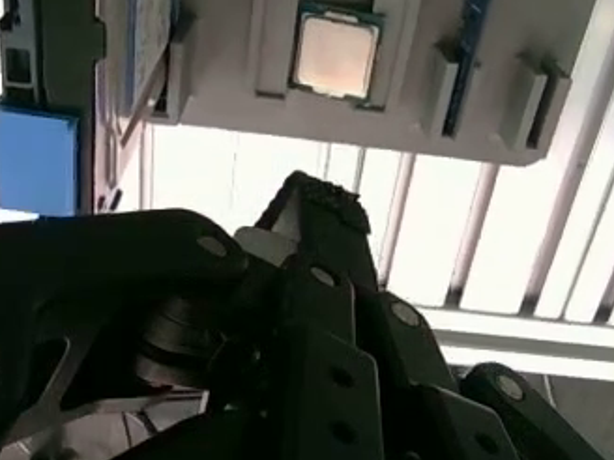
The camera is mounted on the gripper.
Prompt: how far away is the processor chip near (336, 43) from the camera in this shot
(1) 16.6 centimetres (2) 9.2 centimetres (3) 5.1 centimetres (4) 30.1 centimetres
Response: (4) 30.1 centimetres

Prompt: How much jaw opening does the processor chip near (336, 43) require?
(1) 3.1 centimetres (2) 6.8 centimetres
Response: (1) 3.1 centimetres

